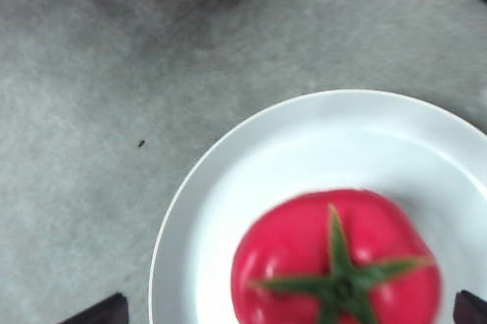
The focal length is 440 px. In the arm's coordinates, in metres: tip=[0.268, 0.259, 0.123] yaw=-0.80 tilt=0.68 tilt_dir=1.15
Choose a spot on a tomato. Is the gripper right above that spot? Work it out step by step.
Tomato: pixel (336, 284)
Where the gripper would land: (315, 307)
Gap right in the picture ≈ 0.008 m
Gap up in the picture ≈ 0.008 m
Picture right, in the arm's axes = (cos(yaw), sin(yaw)) = (cos(-0.80), sin(-0.80)) = (0.697, -0.717)
Picture up, in the arm's axes = (-sin(yaw), cos(yaw)) = (0.717, 0.697)
Move = gap right · picture right + gap up · picture up = 0.008 · (0.697, -0.717) + 0.008 · (0.717, 0.697) = (0.011, 0.000) m
Goal = tip + move = (0.268, 0.259) + (0.011, 0.000) = (0.279, 0.259) m
Distance to move = √(0.011² + 0.000²) = 0.011 m
Lined up (within 0.02 m)? 0.011 < 0.02, so yes
